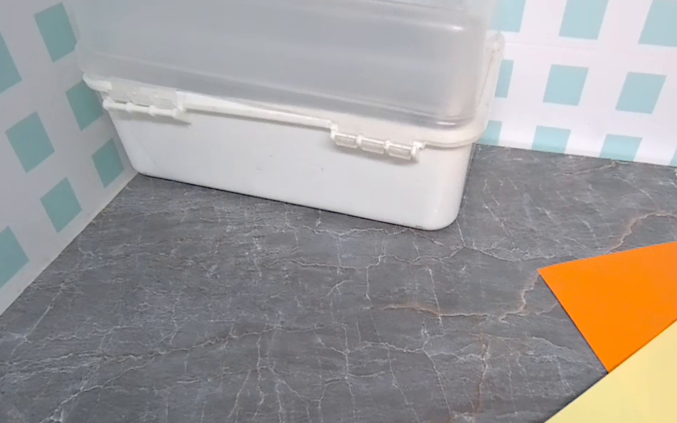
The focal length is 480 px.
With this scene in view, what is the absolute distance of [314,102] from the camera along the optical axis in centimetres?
29.7

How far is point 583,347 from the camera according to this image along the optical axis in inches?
9.57

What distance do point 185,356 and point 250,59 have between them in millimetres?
165

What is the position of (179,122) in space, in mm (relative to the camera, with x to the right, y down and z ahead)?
(-105, -53, 343)

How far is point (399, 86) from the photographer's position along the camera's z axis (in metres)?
0.275

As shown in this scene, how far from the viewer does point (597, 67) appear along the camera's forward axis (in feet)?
1.300

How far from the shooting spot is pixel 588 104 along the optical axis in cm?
41.2

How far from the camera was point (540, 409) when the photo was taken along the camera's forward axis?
0.707 feet

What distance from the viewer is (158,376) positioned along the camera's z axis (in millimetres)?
246

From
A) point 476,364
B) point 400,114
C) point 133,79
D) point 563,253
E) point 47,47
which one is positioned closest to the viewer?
point 476,364

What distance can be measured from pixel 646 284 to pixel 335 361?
197mm

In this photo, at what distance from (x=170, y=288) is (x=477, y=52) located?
218mm

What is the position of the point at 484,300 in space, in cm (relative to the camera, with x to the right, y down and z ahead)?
(8.8, 5.0, 27.4)

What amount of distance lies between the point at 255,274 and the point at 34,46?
20.9cm

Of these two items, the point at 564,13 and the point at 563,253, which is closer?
the point at 563,253

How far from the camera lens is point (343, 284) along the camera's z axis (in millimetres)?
289

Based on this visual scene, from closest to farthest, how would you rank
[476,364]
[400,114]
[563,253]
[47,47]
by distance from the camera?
[476,364]
[400,114]
[563,253]
[47,47]

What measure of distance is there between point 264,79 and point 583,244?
0.746ft

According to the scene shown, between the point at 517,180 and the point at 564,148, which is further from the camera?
the point at 564,148

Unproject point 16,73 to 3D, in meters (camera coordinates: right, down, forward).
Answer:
(-0.206, -0.080, 0.342)

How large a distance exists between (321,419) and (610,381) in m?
0.148

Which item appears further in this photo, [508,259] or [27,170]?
[27,170]

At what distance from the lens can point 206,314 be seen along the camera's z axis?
0.277 meters
